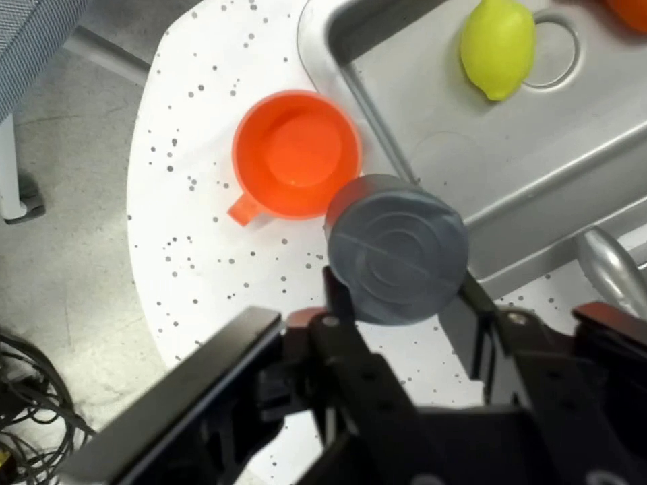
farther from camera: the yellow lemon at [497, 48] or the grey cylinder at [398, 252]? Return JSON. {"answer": "yellow lemon"}
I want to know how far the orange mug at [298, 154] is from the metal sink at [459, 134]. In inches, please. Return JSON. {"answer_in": 4.7}
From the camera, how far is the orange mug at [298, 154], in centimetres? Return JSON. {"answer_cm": 25.2}
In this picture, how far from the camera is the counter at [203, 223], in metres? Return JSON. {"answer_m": 0.272}
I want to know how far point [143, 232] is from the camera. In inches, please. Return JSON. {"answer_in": 10.8}
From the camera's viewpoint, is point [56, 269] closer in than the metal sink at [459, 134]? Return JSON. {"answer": false}
